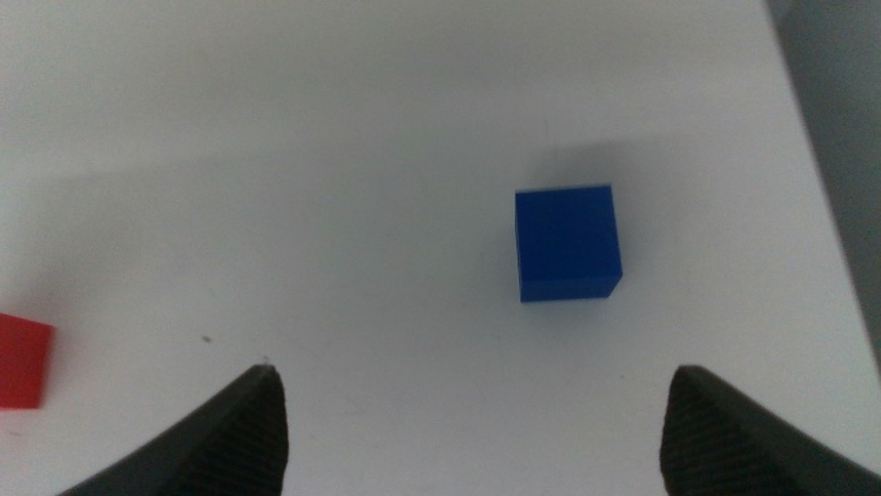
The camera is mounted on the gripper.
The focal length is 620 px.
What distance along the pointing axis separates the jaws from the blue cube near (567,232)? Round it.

about 19 cm

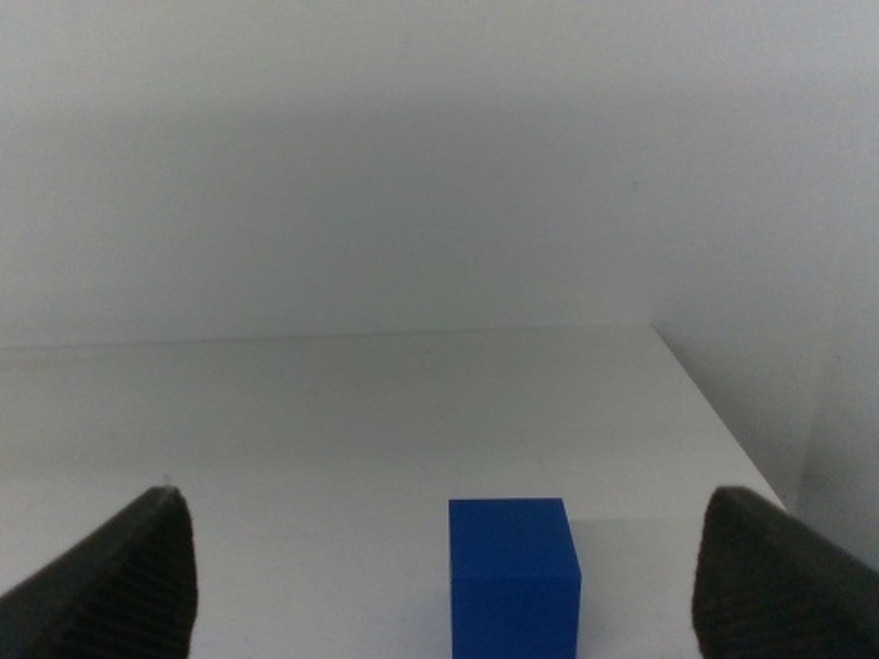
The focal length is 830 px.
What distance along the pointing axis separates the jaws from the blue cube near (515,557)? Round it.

about 17 cm

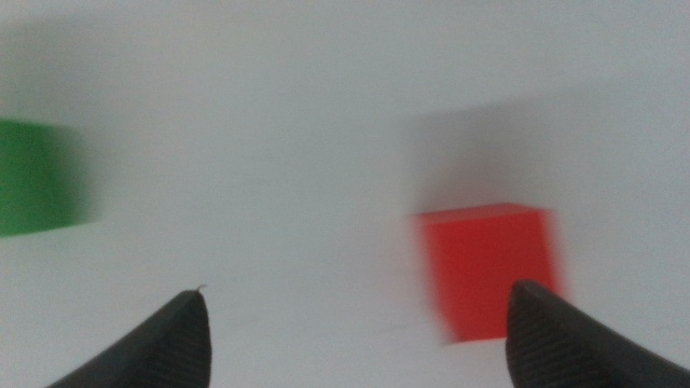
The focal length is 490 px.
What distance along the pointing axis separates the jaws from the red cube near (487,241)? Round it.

about 7 cm

